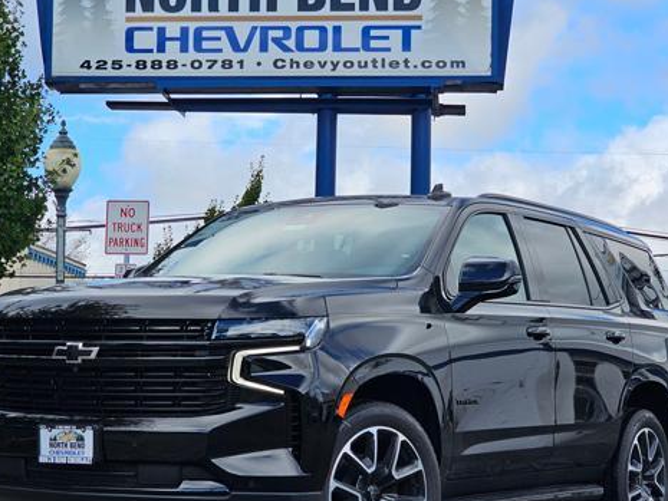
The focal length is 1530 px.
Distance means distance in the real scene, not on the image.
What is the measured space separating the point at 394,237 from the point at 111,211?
11923 mm

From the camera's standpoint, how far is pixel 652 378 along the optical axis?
9642 millimetres

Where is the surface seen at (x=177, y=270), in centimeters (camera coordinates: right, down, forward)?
(-85, 11, 830)

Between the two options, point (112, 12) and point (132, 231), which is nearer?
point (132, 231)

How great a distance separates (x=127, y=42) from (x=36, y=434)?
647 inches

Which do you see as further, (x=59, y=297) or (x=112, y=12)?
(x=112, y=12)

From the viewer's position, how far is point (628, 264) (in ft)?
33.4

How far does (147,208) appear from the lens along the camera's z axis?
63.6 feet

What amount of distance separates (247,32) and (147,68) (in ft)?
5.19

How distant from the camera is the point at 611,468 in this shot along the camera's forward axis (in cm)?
919

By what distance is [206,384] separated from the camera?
6.53m

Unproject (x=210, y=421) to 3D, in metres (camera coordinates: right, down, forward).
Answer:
(-0.52, 0.72, 6.47)

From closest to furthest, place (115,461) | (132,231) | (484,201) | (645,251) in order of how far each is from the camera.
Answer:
(115,461) → (484,201) → (645,251) → (132,231)

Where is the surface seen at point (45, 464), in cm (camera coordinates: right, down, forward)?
(-128, 95, 679)

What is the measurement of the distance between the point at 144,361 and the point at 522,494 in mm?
2505

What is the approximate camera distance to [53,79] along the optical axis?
2274 cm

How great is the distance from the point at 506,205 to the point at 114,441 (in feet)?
9.99

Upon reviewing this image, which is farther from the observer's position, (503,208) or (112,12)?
(112,12)

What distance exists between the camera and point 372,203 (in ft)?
27.7

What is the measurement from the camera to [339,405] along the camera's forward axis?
6.63 metres

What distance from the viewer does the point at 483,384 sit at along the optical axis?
25.3 feet

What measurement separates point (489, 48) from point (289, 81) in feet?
9.53

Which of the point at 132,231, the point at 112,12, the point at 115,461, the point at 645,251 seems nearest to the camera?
the point at 115,461
